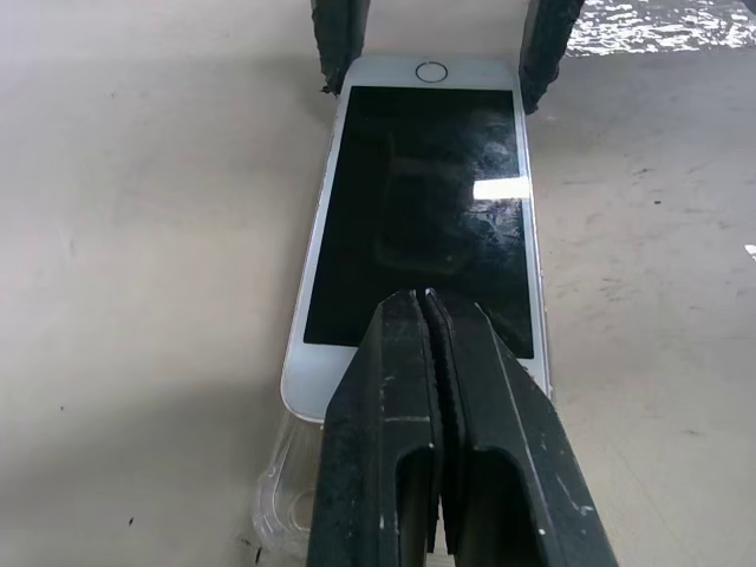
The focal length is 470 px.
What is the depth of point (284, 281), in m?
0.119
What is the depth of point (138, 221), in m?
0.134
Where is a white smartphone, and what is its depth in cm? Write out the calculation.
Location: (427, 201)
Edges: (310, 241), (534, 223)
Size in the image = √((534 − 310)² + (241 − 223)²) = 225 px
Actual size ≈ 5.6 cm
Distance = focal length × actual size ÷ size in the image = 470 × 5.6 ÷ 225 = 11.7 cm
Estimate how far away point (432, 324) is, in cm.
8.1
